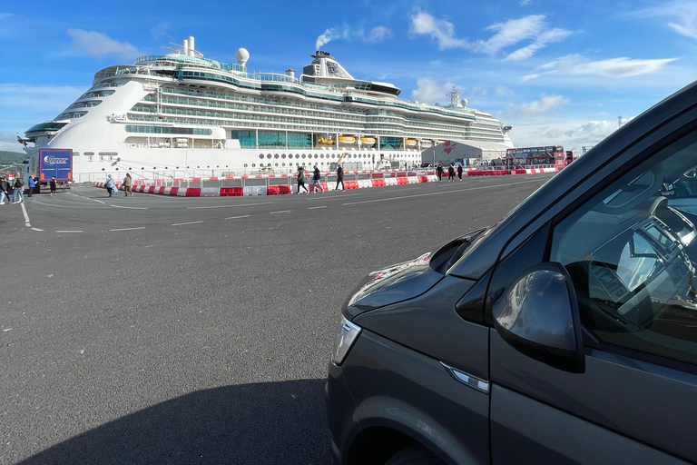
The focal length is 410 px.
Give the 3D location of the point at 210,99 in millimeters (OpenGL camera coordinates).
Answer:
(-16034, 15403, -48062)

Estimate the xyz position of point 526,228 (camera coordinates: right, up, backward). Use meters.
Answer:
(0.49, 0.01, -1.14)

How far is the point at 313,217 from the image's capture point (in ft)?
35.8

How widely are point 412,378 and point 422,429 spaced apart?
134 mm

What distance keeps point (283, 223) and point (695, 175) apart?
9.15m

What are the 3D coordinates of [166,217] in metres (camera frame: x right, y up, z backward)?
(-5.35, 0.44, -12.20)

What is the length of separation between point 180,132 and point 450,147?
4185 cm

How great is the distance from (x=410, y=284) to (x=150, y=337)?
2.79 m

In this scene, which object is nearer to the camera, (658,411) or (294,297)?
(658,411)

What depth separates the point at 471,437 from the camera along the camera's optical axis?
1038 millimetres

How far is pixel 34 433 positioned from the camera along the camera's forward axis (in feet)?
7.11

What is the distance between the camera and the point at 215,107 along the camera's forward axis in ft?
159

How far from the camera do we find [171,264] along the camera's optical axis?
5.99m

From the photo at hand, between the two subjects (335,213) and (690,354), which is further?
(335,213)

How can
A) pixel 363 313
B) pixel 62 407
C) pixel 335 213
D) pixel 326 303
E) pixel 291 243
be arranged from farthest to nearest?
pixel 335 213 → pixel 291 243 → pixel 326 303 → pixel 62 407 → pixel 363 313

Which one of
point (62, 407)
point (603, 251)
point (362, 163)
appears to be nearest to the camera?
point (603, 251)

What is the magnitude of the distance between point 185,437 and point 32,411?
3.23 feet

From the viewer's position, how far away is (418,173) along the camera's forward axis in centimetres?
3906

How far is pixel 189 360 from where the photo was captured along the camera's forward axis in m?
2.96

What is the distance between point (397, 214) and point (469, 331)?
9961mm

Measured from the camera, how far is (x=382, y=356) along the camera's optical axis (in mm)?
1287

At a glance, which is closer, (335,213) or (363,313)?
(363,313)

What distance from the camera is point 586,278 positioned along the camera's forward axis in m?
1.07
